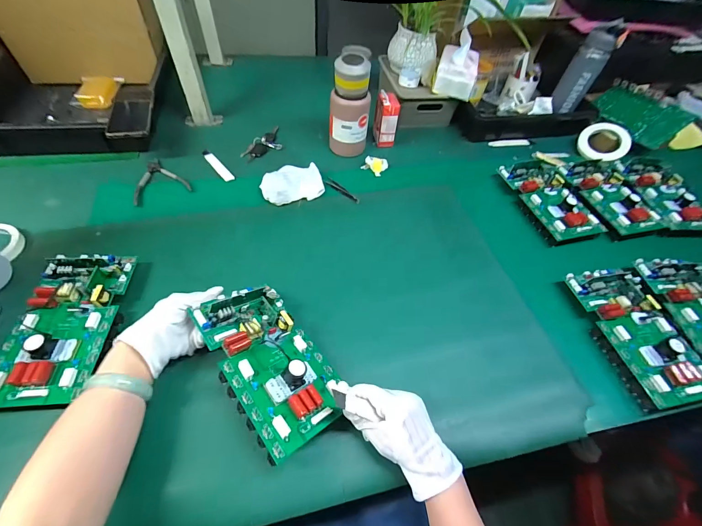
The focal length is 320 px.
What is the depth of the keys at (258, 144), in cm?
79.7
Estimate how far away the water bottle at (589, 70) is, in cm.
83.8
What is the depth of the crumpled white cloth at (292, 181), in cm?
69.3
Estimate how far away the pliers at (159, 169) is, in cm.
69.2
